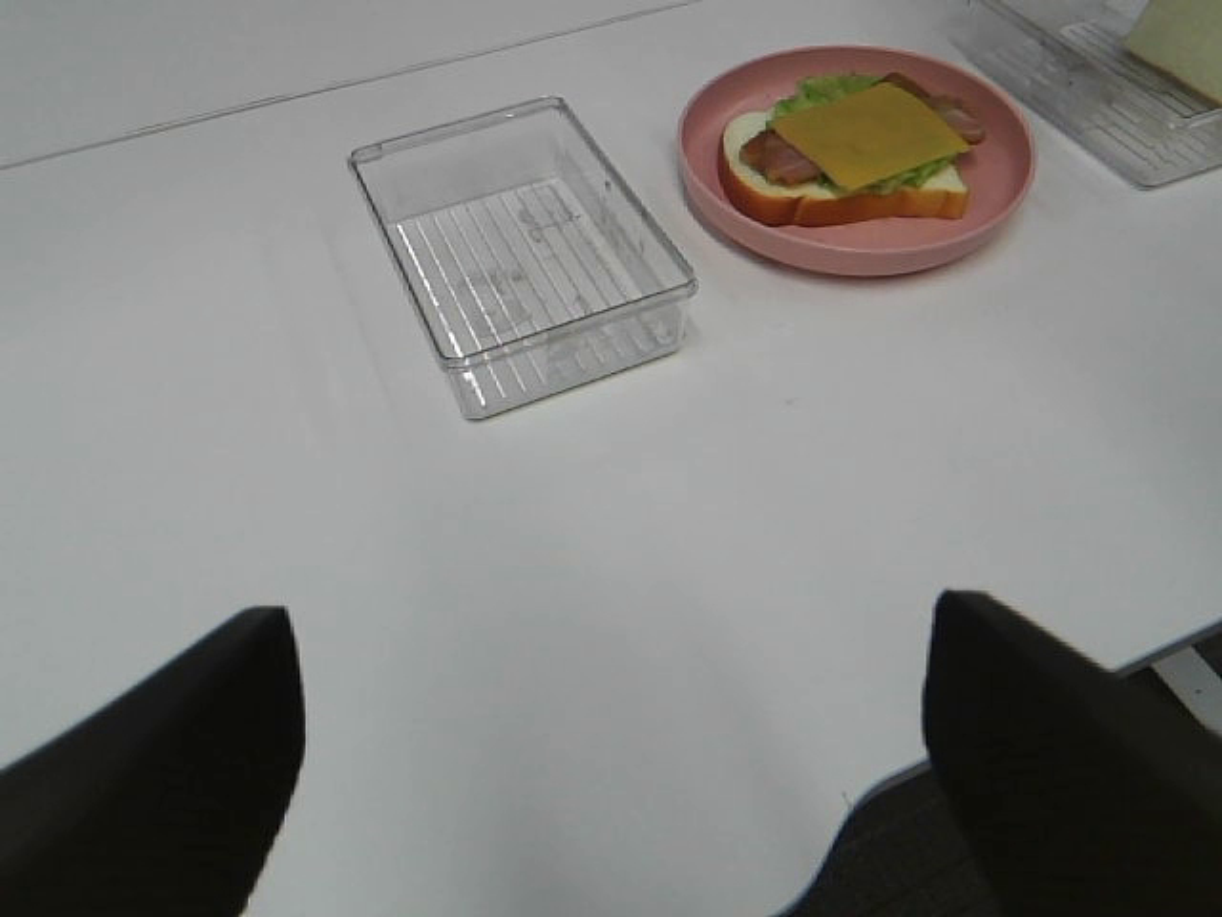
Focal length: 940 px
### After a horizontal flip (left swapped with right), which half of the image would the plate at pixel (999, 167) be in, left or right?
Left.

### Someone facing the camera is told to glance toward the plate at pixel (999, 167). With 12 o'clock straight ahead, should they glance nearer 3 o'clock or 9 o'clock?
9 o'clock.

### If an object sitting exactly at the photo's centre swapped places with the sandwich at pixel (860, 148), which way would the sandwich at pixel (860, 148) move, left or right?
Left.

